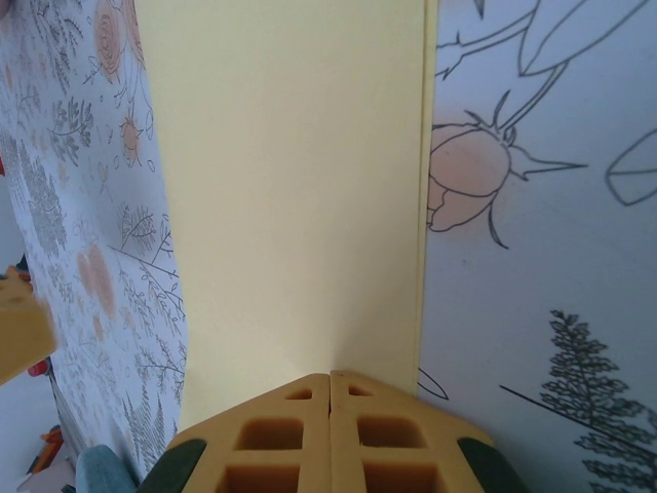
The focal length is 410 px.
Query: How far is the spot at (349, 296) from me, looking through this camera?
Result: 3.3 inches.
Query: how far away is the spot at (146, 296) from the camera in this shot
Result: 7.3 inches.
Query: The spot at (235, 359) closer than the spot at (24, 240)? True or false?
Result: True.
